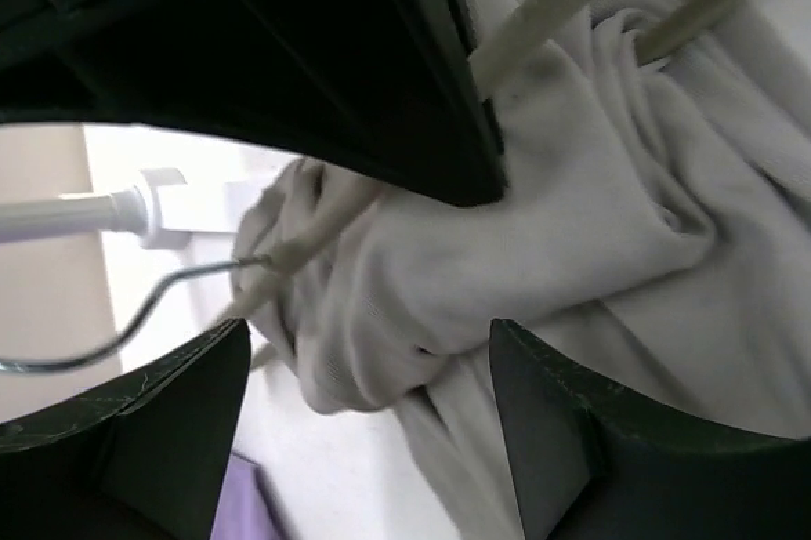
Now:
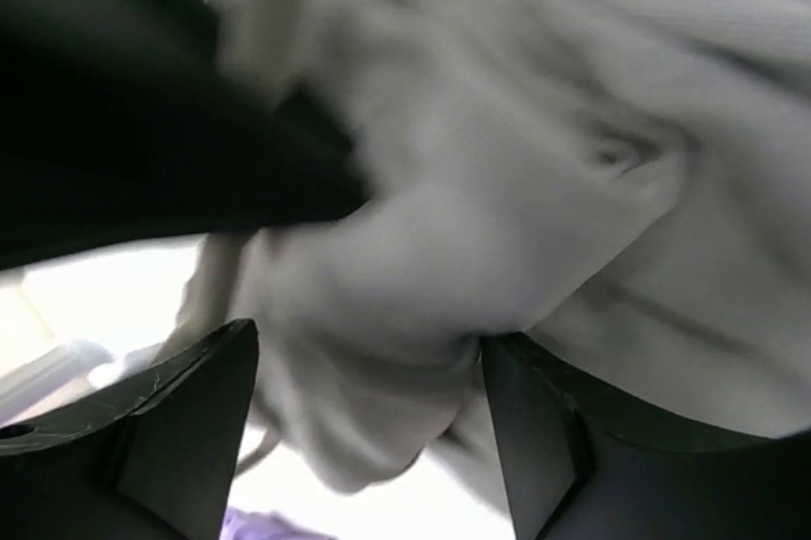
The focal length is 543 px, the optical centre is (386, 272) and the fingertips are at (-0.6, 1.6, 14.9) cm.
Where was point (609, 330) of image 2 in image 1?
[586, 341]
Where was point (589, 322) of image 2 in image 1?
[566, 332]
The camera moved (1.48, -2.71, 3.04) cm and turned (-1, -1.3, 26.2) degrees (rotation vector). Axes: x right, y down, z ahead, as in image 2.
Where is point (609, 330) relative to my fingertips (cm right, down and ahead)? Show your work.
Match in image 1: (586, 341)
Lens distortion: small
Corrected for the turn = (586, 341) rotated by (1, 1.3, -26.2) degrees = (608, 233)
Shift in y = 233 - 330 = -97 px
Pixels from centre = 233 - 272 = -39 px
Depth = (focal length * move down - pixels from centre * move ahead) / shift = (543 * (-2.71) - (-39) * 3.04) / (-97) = (-1471.53 - (-118.56)) / (-97) = -1352.97 / (-97) = 13.9 cm
Right of the camera = (x - centre x) * depth / focal length = (609 - 386) * 13.9 / 543 = 5.7 cm
Down from the camera = (y - centre y) * depth / focal length = (330 - 272) * 13.9 / 543 = 1.5 cm
From the fingertips = (right, down, depth) - fingertips = (5.7, 1.5, 13.9) - (-0.6, 1.6, 14.9) = (6.3, -0.1, -1.0) cm
If I closed now, would that point be between the fingertips? no
